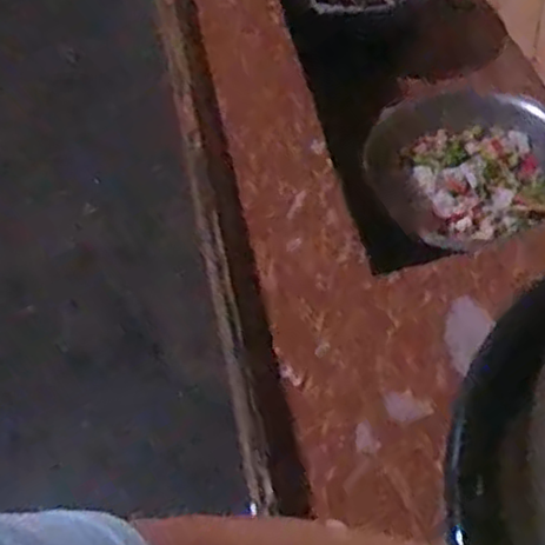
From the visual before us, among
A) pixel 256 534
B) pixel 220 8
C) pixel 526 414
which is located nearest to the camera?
pixel 256 534

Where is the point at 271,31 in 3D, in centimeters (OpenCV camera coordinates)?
(-0.3, -34.7, 115.6)

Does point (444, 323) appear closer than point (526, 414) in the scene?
No

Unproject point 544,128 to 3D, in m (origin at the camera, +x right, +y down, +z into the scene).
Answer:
(0.425, -0.224, 1.214)

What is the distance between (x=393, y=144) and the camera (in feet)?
4.060

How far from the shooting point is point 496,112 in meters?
1.250

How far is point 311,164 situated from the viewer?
0.963 metres

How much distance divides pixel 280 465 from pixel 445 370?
180mm

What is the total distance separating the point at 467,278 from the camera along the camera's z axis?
0.874m

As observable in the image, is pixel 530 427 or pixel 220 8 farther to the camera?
pixel 220 8

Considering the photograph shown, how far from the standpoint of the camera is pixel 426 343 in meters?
0.822

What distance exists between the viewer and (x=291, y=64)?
1.111 m

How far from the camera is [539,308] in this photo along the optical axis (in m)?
0.673

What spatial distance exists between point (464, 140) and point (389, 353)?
1.789 feet

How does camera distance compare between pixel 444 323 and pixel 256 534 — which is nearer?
pixel 256 534

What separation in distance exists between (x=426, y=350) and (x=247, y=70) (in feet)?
1.673

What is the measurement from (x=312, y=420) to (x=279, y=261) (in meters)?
0.187

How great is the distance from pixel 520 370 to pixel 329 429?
206 millimetres

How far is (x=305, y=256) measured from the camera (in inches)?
35.72

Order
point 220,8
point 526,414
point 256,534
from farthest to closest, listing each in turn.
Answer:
1. point 220,8
2. point 526,414
3. point 256,534

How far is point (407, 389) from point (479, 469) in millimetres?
186

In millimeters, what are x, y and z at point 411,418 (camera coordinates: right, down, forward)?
(132, 138, 776)

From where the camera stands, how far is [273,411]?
798 millimetres
